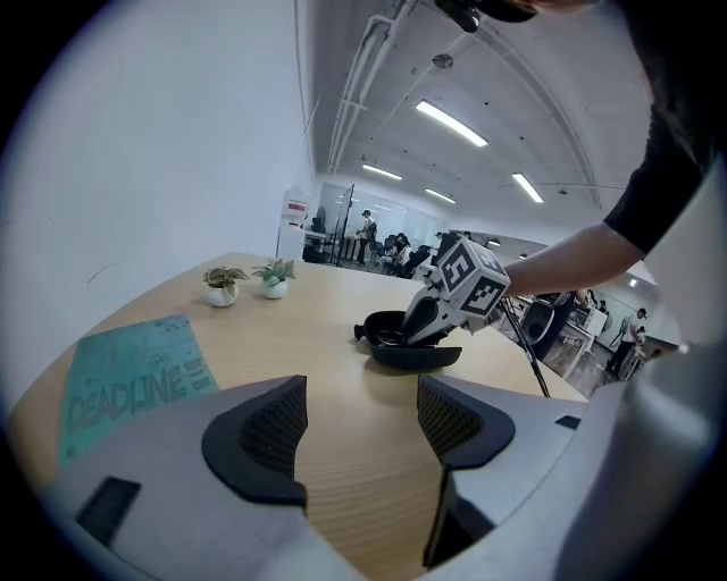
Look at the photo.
farther from camera: the spot at 283,310 than the case at 415,355?
yes
Camera-to-spot at 267,300 range?
~36cm
From the camera, how far is the spot at 354,156?
~446cm
